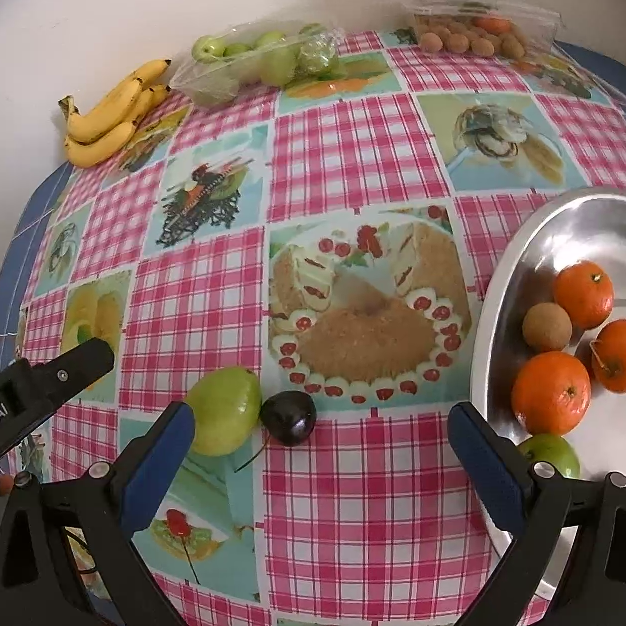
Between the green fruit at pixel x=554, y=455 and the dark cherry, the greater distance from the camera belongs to the dark cherry.
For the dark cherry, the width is 27 mm.
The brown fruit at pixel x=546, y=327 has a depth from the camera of 118 mm.
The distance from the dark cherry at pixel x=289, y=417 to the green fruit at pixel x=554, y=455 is 120 mm.
